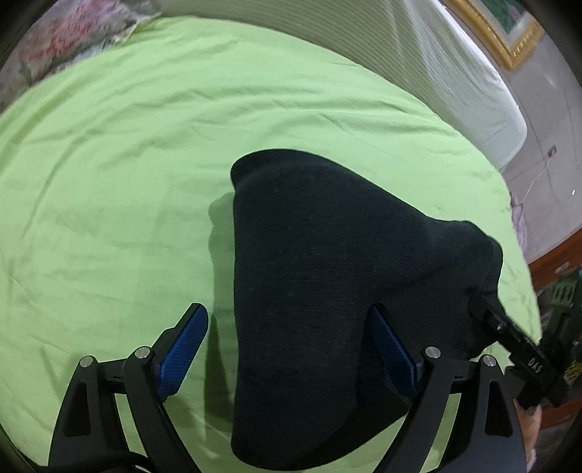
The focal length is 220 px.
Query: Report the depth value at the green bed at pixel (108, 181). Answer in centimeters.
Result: Approximately 11.7 cm.
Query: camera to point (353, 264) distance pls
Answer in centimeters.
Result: Approximately 10.4 cm.
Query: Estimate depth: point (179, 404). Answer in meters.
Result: Approximately 0.085 m.
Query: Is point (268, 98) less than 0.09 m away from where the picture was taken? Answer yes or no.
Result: No.
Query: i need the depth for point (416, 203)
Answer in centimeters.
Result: Approximately 22.8 cm.
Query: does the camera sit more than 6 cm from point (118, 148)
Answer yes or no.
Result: Yes.
